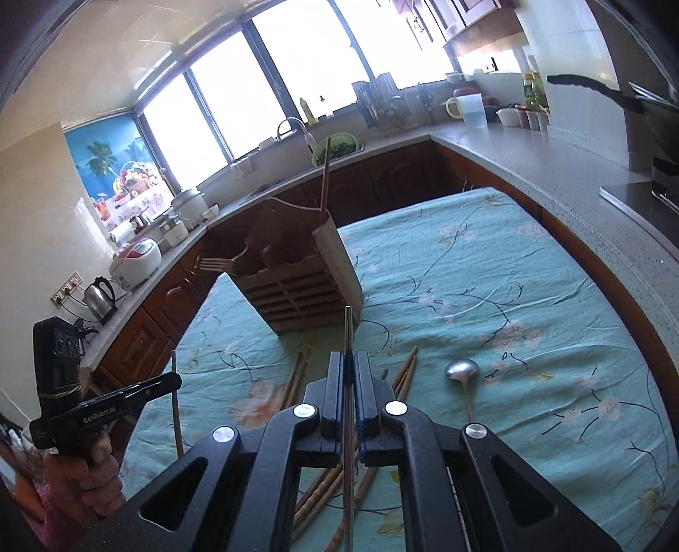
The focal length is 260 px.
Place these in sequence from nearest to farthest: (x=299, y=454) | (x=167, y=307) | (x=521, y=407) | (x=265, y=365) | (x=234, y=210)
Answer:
(x=299, y=454) → (x=521, y=407) → (x=265, y=365) → (x=167, y=307) → (x=234, y=210)

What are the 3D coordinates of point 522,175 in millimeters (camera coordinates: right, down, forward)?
(330, -214, 366)

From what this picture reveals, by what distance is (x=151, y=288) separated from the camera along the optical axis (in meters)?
0.978

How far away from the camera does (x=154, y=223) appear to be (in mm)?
1456

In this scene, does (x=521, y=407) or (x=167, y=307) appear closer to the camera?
(x=521, y=407)

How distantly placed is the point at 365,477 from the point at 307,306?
0.214m

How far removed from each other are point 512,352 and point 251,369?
0.330 metres

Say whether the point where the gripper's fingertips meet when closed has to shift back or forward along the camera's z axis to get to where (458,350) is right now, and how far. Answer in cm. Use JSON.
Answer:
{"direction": "forward", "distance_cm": 11.4}

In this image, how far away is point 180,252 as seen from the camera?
1203 mm

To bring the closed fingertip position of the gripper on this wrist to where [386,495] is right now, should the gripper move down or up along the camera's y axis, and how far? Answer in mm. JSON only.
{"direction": "down", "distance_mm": 129}

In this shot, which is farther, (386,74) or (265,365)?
(386,74)

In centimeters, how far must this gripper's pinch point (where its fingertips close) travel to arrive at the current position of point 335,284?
17.5

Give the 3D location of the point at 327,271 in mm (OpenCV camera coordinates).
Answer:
(-18, -22, 288)

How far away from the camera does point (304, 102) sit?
1392mm

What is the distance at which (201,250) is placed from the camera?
1354mm

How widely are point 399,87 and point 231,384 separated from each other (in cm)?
189.6

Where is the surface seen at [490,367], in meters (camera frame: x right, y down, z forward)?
(0.138, 0.073, 0.212)

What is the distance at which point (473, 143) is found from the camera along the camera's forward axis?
643mm

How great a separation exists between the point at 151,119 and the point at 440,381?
270.9 cm

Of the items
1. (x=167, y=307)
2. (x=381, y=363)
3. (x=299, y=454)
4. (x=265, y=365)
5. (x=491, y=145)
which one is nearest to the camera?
(x=299, y=454)

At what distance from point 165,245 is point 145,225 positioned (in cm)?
30.3

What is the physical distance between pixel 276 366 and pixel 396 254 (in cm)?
25.6

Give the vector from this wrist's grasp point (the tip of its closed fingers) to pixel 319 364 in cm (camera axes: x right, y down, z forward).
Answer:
(-3.1, 5.3, 17.7)

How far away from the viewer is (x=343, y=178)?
1.195m

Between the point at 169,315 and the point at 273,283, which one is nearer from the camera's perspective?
the point at 273,283

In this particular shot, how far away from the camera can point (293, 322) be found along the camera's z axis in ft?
1.171

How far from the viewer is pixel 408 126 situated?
1284 mm
